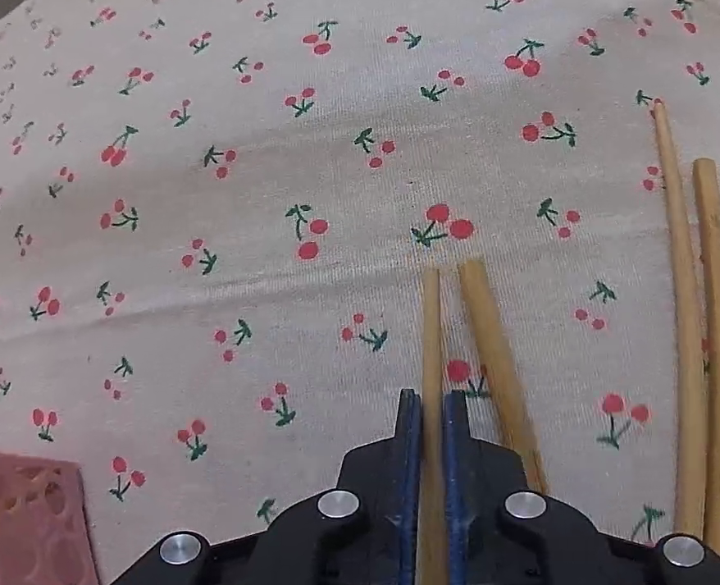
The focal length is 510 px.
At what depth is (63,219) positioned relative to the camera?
0.17m

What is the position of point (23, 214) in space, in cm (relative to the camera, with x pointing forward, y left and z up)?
(17.8, 14.4, 3.1)

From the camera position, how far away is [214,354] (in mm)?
148

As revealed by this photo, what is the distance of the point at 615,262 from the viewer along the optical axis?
0.13 m

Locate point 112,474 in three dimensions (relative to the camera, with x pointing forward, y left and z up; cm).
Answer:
(14.3, 8.2, -5.8)

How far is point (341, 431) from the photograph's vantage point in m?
0.13

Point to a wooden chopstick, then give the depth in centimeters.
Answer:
(431, 338), 13.6 centimeters

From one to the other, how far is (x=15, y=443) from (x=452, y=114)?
0.648 feet

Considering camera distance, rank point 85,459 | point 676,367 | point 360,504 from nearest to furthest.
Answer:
point 360,504 < point 676,367 < point 85,459

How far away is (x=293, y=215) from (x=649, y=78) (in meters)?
0.13

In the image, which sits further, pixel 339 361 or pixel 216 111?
pixel 216 111

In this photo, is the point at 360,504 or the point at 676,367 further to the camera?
the point at 676,367

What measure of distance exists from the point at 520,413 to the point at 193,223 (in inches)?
4.62

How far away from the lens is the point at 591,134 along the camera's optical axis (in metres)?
0.14

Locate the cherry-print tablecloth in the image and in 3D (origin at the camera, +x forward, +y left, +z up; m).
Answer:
[239, 108], at (0.167, 0.044, 0.064)

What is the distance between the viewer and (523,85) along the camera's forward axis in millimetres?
149

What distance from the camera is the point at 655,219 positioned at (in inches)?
5.28

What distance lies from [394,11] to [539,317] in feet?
0.41

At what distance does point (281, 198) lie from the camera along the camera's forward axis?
157 mm
